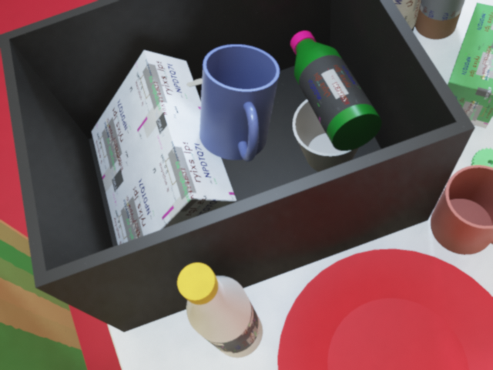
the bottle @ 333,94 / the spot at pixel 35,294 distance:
0.871m
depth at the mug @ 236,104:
0.510m
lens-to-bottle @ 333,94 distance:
0.573m
